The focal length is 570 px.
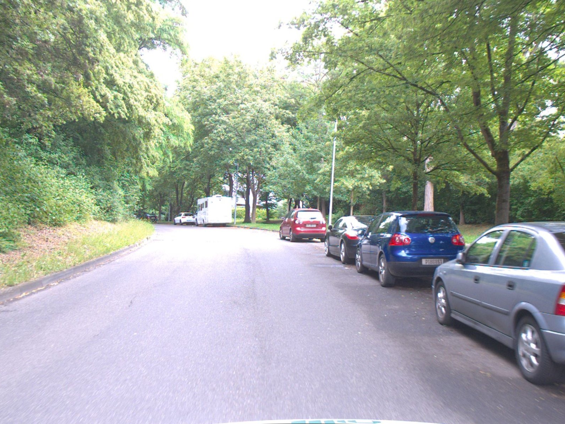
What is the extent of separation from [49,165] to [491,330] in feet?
70.2

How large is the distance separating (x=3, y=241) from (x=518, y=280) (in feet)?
37.6

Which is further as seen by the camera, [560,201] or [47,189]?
[560,201]

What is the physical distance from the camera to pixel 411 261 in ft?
36.1

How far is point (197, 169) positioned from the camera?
53733 millimetres

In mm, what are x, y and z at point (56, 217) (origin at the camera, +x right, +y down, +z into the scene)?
(-7369, 180, 18972)

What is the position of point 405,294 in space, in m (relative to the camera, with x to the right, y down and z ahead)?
(2.29, 1.45, 10.49)

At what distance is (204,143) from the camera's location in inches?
2072

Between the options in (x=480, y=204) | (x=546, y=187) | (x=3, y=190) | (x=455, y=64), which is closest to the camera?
(x=455, y=64)

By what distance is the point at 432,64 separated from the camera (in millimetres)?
10080

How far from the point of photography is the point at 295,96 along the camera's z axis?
2436 inches

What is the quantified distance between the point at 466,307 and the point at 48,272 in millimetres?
8419

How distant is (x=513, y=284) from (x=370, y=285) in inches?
243

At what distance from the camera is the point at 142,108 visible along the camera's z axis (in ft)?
81.0

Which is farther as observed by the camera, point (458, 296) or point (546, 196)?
point (546, 196)

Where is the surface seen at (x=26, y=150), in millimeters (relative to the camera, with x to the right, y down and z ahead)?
(-9882, -2276, 22442)

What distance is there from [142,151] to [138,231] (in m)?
4.51

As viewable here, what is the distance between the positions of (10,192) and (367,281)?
1010 cm

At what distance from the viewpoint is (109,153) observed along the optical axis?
30441 millimetres

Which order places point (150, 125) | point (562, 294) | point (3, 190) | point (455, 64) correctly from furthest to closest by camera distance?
point (150, 125) → point (3, 190) → point (455, 64) → point (562, 294)

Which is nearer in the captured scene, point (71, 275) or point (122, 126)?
point (71, 275)

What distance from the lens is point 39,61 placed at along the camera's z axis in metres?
14.2

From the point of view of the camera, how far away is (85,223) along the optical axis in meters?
22.6
